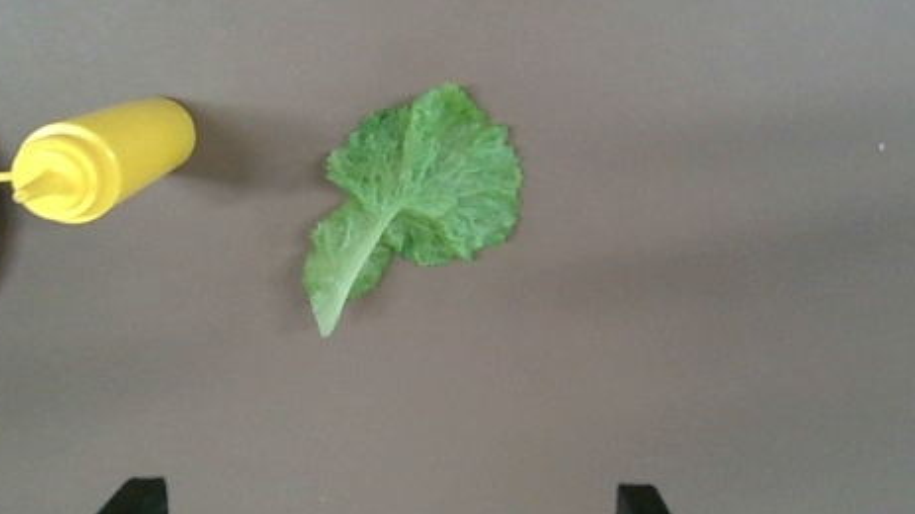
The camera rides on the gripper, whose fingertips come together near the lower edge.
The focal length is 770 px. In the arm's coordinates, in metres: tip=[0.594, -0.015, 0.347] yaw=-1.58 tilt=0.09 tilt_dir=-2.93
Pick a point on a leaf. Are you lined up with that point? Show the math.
Leaf: at (429, 174)
Spot straight below the gripper: (416, 210)
Error right in the picture ≈ 0.010 m
Error up in the picture ≈ 0.022 m
Picture right, in the arm's axes = (cos(yaw), sin(yaw)) = (cos(-1.58), sin(-1.58)) = (-0.009, -1.000)
Picture up, in the arm's axes = (-sin(yaw), cos(yaw)) = (1.000, -0.009)
Move = error right × picture right + error up × picture up = 0.010 × (-0.009, -1.000) + 0.022 × (1.000, -0.009) = (0.022, -0.010) m
Goal = tip + move = (0.594, -0.015) + (0.022, -0.010) = (0.616, -0.025) m
Length of the move = √(0.022² + (-0.010)²) = 0.024 m
Lined up (within 0.02 m)? 0.024 ≥ 0.02, so no
